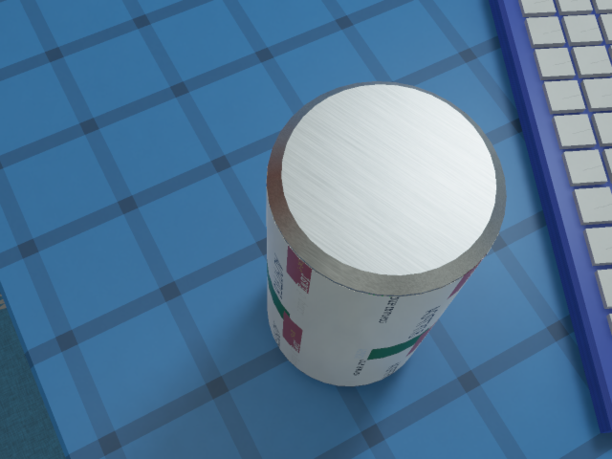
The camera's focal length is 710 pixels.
<question>Depth order question: does the point at [425, 64] come after the can at pixel [374, 226] going away from the camera? (yes/no)</question>
<answer>Yes.</answer>
<question>distance camera the point at [289, 99]
Answer in centimeters.</question>
<answer>34.5 cm, roughly.</answer>
<question>Please tell me the depth of the point at [215, 447] as seen from the camera. Answer in centimeters.</question>
<answer>It's about 27.8 cm away.</answer>
